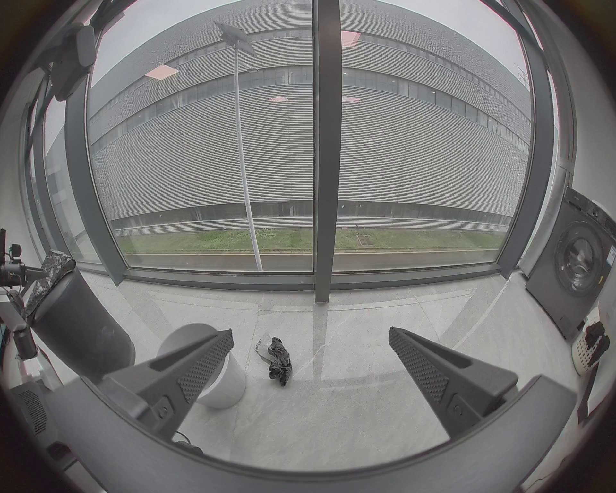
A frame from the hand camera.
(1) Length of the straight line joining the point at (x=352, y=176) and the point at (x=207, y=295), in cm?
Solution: About 83.5 cm.
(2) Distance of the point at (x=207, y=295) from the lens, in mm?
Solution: About 714 mm.
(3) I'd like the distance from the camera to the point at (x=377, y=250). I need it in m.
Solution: About 0.743 m.
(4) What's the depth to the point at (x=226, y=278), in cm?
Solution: About 76.3 cm.
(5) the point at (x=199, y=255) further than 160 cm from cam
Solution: Nope.
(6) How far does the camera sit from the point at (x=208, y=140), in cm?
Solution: About 48.2 cm.
